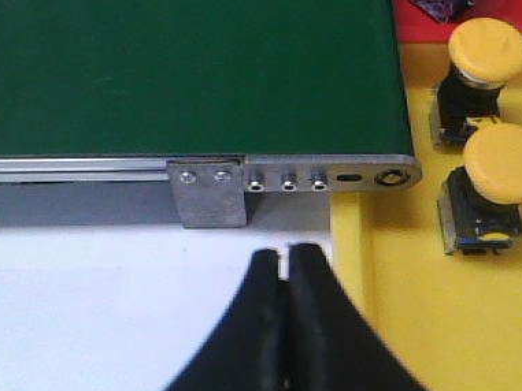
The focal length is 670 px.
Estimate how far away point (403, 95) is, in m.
0.32
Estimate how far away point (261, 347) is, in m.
0.08
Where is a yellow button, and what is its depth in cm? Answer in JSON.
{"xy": [510, 164], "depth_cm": 28.7}
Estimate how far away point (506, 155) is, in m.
0.29
